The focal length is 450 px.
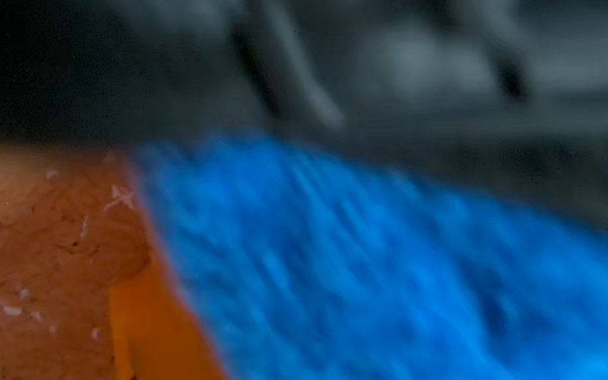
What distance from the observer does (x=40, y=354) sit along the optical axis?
4.04 inches

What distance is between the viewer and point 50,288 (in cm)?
10.3

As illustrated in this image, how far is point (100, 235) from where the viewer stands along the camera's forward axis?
109mm

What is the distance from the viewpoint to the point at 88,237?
108 mm

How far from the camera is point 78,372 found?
4.22 inches

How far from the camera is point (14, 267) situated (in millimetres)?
99

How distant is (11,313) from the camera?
9.9 centimetres
